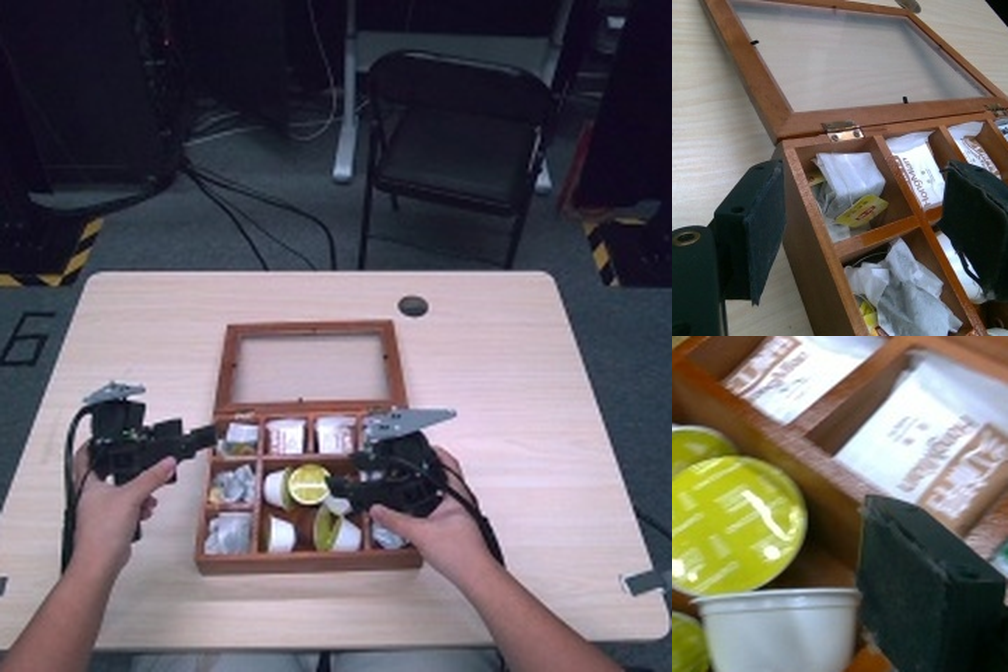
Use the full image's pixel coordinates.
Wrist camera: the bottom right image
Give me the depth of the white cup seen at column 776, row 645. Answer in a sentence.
The white cup seen at column 776, row 645 is at a depth of 13.1 centimetres.
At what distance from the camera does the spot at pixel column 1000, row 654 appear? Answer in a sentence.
Relative to the camera, the spot at pixel column 1000, row 654 sits at a depth of 7.4 centimetres.
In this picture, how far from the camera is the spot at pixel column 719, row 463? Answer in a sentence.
Seen from the camera, the spot at pixel column 719, row 463 lies at a depth of 17.0 centimetres.
